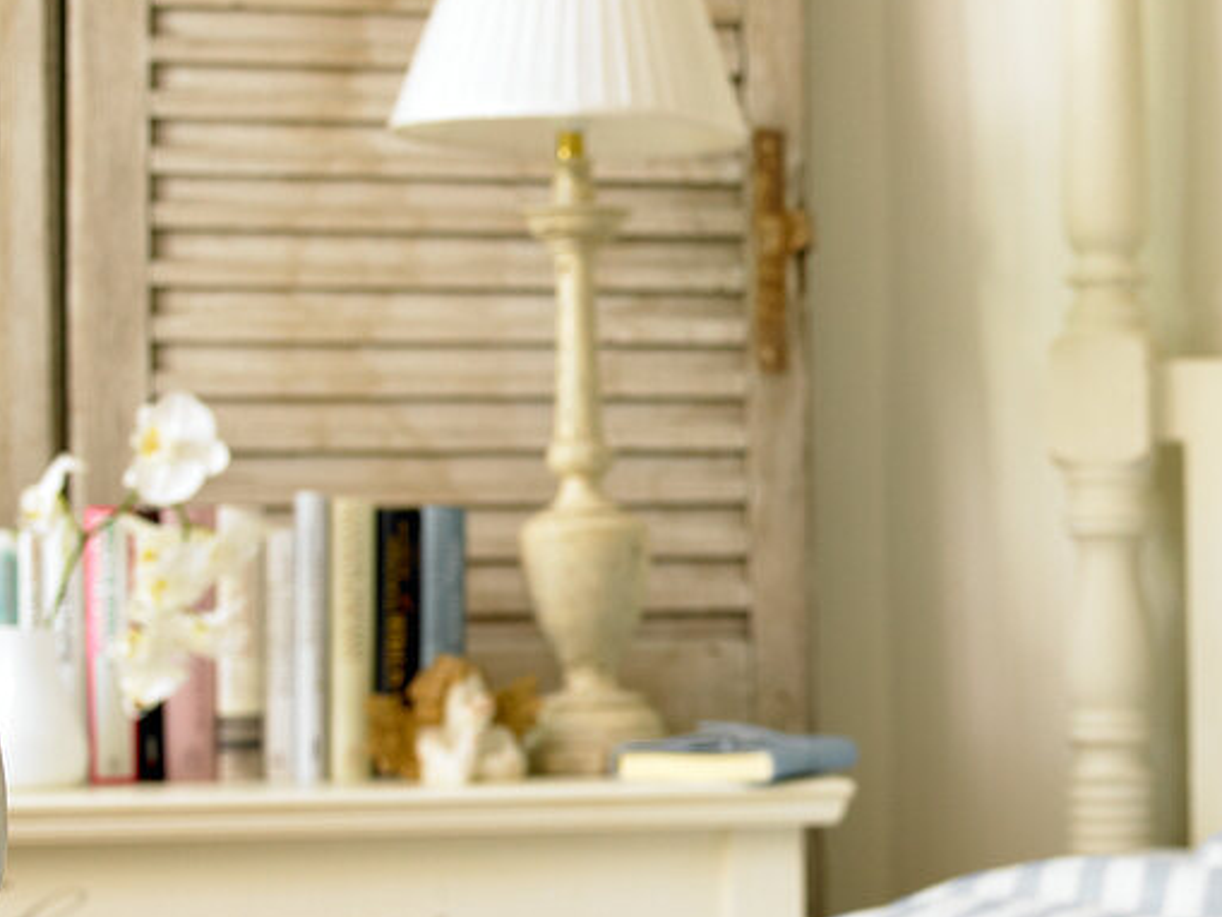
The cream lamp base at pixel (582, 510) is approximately 0.07 m in width.
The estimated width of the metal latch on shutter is 0.04 m.
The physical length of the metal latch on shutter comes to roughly 0.17 m.
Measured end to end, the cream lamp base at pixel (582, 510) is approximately 0.43 m.
